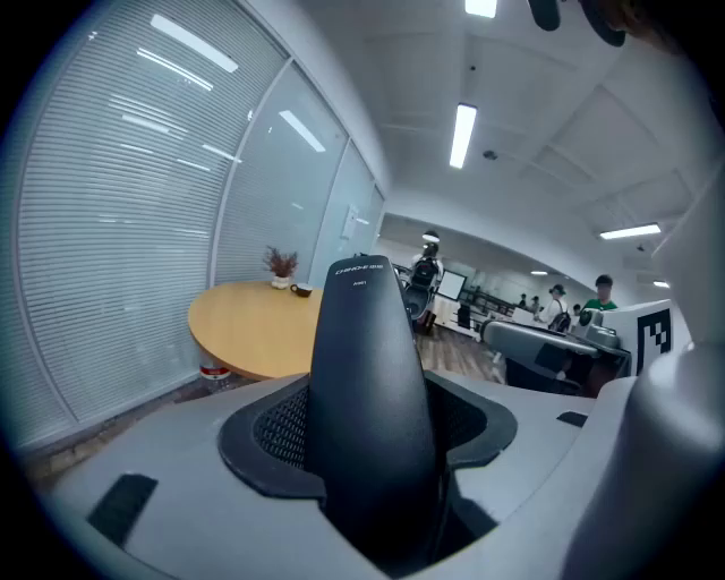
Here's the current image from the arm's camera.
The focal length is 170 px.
Q1. Give me the range from the camera to point (x=479, y=245).
A) 0.98 m B) 1.90 m C) 0.51 m D) 3.68 m
A1. D)

Q2. What's the camera depth reading for point (x=496, y=286)?
A) 3.65 m B) 5.93 m
A2. A)

Q3. Compute the depth of point (x=442, y=312) in camera coordinates.
A) 3.61 m B) 2.57 m C) 5.09 m
A3. B)

Q4. distance camera point (x=504, y=240)
A) 2.76 m B) 1.27 m C) 0.59 m D) 0.27 m
A4. A)

Q5. Measure point (x=479, y=245) to point (x=504, y=240), straight line.
A) 0.92 m B) 0.63 m
A5. A)

Q6. Tell me which of point (x=281, y=225) and point (x=509, y=279) sits nearer to the lens.
A) point (x=509, y=279) B) point (x=281, y=225)
A6. B)

Q7. Camera-to-point (x=429, y=172) range?
A) 3.04 m B) 4.95 m
A7. A)

